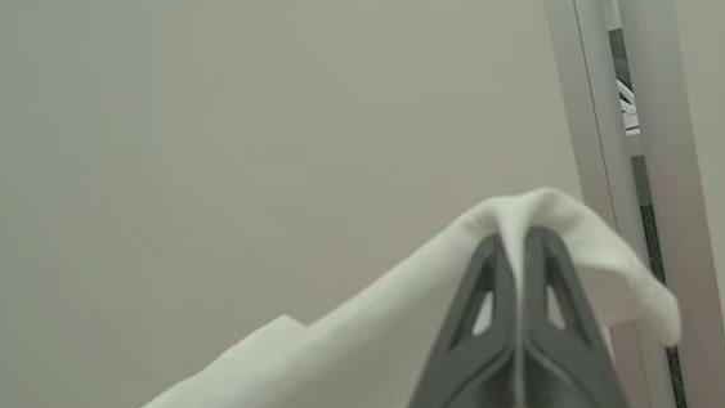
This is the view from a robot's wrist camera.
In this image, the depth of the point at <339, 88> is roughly 40.9 centimetres.
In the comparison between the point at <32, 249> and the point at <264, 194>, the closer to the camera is the point at <264, 194>.
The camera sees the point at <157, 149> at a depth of 47.5 centimetres.
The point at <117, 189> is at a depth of 49.6 centimetres.
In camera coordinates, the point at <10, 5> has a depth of 50.0 centimetres.
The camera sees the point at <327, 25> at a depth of 40.5 centimetres.
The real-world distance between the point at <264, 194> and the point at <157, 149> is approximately 8.5 centimetres.
